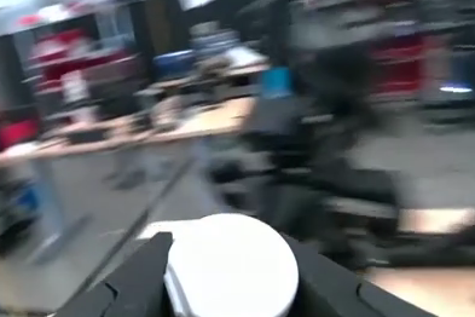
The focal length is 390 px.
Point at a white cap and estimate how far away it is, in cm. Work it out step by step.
Position in the image: (227, 284)
Endpoints: (169, 300), (298, 279)
Apparent span = √((298 − 169)² + (300 − 279)²) = 131 px
Real span ≈ 2.7 cm
Distance from the camera = focal length × real span / apparent span = 390 × 2.7 / 131 = 8.0 cm
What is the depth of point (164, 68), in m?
4.55
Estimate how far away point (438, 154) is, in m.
3.09
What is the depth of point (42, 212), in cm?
343.7
